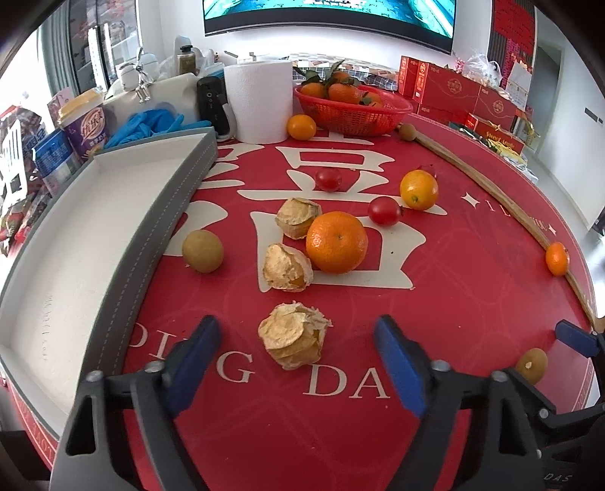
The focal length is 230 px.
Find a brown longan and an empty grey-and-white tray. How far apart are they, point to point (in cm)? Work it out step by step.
Brown longan: pixel (202, 251), depth ~ 12.4 cm
Empty grey-and-white tray: pixel (178, 196), depth ~ 16.0 cm
Offset in the image plane ~ 5.9 cm
Depth offset = 16.0 - 12.4 = 3.6 cm
Straight-line distance = sqrt(offset in the image plane**2 + depth offset**2) = sqrt(5.9**2 + 3.6**2) = 6.9 cm
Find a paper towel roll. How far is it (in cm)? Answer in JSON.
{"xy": [259, 100], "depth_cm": 20.4}
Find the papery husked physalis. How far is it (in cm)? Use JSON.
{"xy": [293, 340], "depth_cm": 9.1}
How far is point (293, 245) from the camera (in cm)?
15.1
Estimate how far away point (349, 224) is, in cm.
12.2
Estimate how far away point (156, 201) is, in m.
0.131
